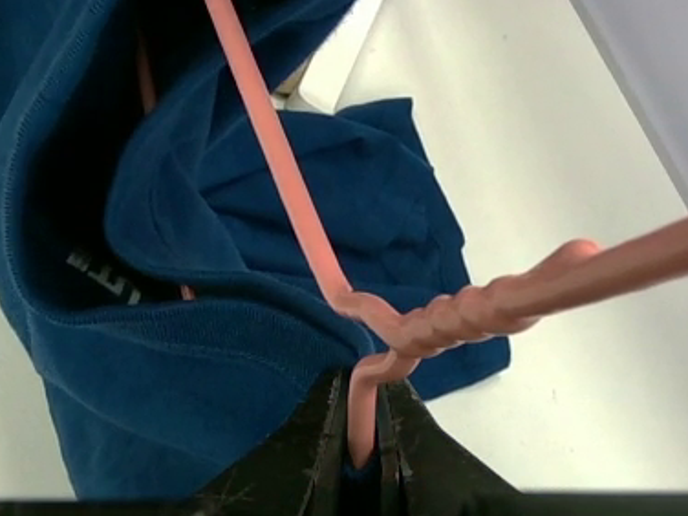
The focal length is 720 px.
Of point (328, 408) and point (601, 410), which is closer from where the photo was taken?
point (328, 408)

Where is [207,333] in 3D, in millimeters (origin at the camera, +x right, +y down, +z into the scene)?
(-30, 17, 161)

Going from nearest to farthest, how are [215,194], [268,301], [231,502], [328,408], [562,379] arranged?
[231,502], [328,408], [268,301], [215,194], [562,379]

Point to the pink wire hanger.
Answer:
[361, 396]

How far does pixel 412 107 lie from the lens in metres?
0.536

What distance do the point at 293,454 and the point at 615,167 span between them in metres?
0.609

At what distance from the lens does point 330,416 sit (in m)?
0.112

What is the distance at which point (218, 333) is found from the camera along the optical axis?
0.160m

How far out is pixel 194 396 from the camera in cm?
17.4

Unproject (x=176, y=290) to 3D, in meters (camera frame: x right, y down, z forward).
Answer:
(-0.040, 0.008, 0.172)

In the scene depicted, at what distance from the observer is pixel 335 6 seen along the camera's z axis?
0.151m

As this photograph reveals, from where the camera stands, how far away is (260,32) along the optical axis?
0.145m

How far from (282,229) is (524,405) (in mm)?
236

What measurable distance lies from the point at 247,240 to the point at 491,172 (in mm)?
219

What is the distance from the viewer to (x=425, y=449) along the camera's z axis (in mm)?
97

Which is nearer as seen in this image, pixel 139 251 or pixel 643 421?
pixel 139 251

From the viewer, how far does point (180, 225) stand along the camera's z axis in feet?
0.593

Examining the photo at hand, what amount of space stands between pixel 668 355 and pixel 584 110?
23.0 cm
